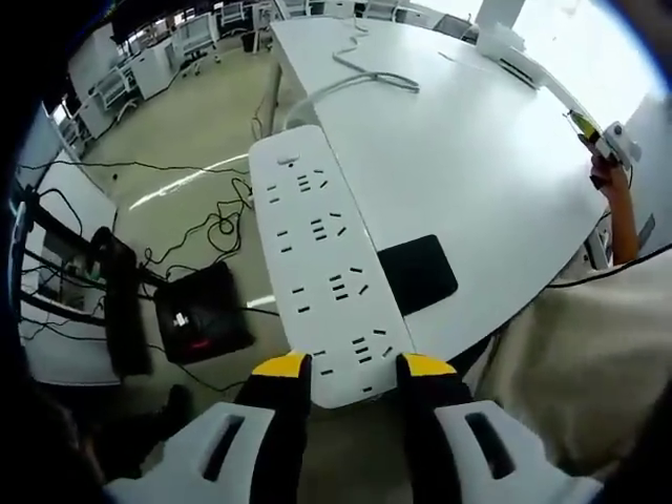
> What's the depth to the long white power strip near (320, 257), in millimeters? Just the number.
142
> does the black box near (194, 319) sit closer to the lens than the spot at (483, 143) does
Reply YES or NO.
NO
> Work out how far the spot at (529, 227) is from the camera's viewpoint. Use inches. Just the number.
7.6
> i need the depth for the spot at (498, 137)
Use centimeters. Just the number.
25.4
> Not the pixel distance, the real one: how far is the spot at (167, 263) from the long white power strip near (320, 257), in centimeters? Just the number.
112.3
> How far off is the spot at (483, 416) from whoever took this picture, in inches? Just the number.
1.9
